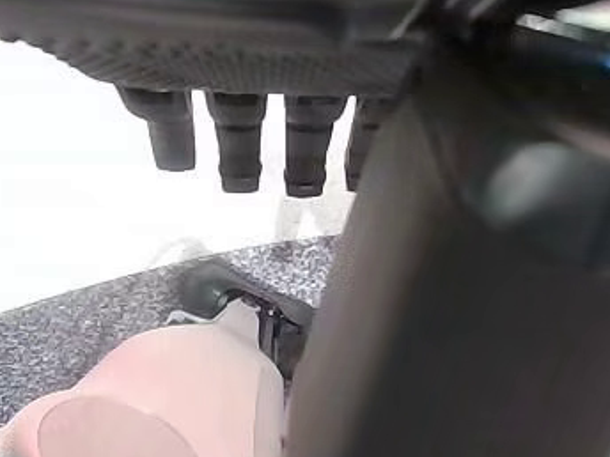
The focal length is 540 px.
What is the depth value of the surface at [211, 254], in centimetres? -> ~51.3 centimetres.
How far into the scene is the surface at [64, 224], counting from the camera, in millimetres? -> ~498 millimetres.
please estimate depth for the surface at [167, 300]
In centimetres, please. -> ~50.8 centimetres.
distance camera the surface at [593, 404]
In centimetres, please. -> ~7.2 centimetres.
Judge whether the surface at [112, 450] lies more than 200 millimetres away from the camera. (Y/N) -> N.
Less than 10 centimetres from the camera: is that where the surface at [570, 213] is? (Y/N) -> Y.
